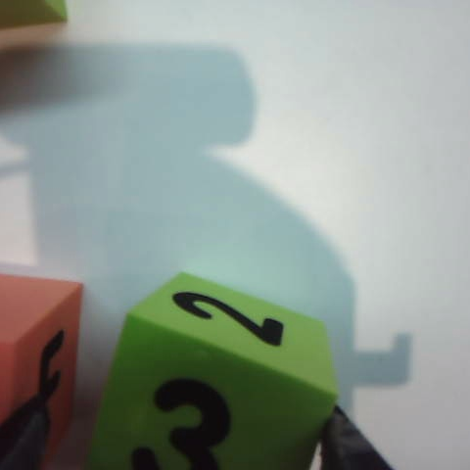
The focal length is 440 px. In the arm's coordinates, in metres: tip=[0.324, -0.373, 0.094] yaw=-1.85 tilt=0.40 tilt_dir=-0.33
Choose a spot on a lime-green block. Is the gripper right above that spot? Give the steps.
Lime-green block: at (212, 393)
Where the gripper would land: (182, 409)
Offset right in the picture ≈ 0.006 m
Offset up in the picture ≈ 0.004 m
Picture right, in the arm's axes = (cos(yaw), sin(yaw)) = (cos(-1.85), sin(-1.85)) = (-0.276, -0.961)
Picture up, in the arm's axes = (-sin(yaw), cos(yaw)) = (0.961, -0.276)
Move = offset right × picture right + offset up × picture up = 0.006 × (-0.276, -0.961) + 0.004 × (0.961, -0.276) = (0.002, -0.007) m
Target = tip + move = (0.324, -0.373) + (0.002, -0.007) = (0.326, -0.380) m
Length of the move = √(0.002² + (-0.007)²) = 0.007 m
Lined up (within 0.02 m)? 0.007 < 0.02, so yes
